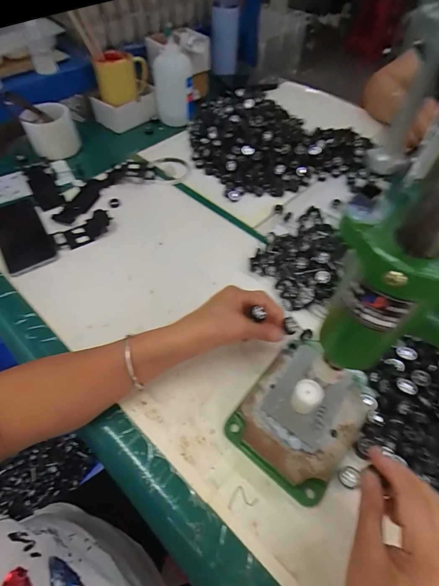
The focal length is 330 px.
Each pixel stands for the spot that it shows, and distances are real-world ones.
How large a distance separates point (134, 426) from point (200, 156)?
523 mm

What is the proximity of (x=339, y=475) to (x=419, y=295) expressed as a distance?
26.2cm

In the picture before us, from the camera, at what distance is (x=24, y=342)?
0.43 metres

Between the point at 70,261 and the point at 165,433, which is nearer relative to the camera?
the point at 165,433

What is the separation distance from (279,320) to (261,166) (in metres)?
0.35

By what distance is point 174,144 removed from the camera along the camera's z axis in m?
0.69

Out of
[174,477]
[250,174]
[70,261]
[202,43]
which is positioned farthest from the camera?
[202,43]

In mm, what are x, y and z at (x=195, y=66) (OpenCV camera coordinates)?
(-53, -507, 732)

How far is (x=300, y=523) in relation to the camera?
0.31 m

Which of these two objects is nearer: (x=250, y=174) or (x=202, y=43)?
(x=250, y=174)

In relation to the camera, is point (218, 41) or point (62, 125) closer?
point (62, 125)

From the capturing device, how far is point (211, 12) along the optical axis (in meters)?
0.82

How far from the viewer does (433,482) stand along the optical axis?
325 millimetres

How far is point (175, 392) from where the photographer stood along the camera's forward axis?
38.7 centimetres

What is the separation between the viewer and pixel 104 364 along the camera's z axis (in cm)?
34.6

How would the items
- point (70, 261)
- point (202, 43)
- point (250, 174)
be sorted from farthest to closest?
point (202, 43)
point (250, 174)
point (70, 261)

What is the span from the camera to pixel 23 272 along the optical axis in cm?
49.6

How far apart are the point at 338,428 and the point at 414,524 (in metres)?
0.10

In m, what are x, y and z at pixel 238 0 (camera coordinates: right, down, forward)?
(0.044, -0.675, 0.753)

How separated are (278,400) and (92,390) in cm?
19.8

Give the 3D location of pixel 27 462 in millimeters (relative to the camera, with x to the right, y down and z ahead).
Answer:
(-503, 446, 856)

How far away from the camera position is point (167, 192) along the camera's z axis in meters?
0.61

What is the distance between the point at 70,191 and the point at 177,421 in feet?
1.53
